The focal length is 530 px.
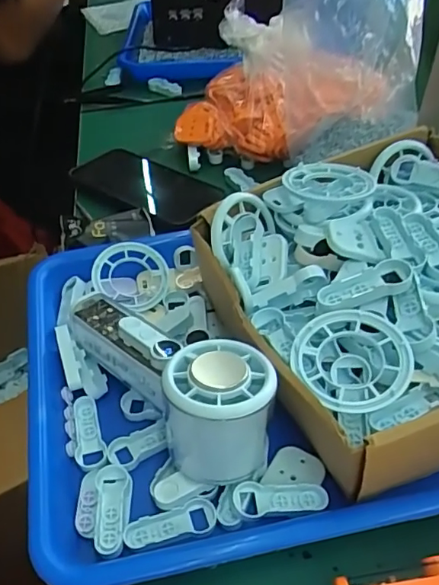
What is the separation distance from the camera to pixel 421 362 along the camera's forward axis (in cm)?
27.1

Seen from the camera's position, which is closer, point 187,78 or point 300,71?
point 300,71

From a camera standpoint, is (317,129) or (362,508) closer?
(362,508)

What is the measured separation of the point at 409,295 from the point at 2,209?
1.113 meters

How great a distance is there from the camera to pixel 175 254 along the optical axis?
1.335 ft

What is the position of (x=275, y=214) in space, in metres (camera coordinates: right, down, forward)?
(0.035, -0.050, 0.353)

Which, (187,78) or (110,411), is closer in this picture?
(110,411)

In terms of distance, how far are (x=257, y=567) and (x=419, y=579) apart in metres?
0.077

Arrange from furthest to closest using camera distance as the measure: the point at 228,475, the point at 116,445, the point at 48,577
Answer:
the point at 116,445, the point at 228,475, the point at 48,577

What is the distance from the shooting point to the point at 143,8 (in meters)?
0.774

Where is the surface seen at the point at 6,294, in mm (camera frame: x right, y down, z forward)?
(-308, 3, 737)

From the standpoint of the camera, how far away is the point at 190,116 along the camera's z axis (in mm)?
529

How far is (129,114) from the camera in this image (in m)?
0.639

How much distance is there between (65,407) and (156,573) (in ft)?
0.412

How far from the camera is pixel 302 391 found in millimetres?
258

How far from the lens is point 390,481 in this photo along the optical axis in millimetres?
270

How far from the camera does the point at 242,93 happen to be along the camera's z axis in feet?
1.696

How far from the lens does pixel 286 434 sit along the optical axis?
0.309 m

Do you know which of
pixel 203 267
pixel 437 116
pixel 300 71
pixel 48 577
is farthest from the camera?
pixel 300 71

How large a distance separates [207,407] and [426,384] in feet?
0.362

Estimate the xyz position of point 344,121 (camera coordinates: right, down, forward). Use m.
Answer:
(0.111, -0.153, 0.500)

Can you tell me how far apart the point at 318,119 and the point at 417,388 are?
0.959 feet

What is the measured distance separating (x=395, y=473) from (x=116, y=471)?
15.0 centimetres
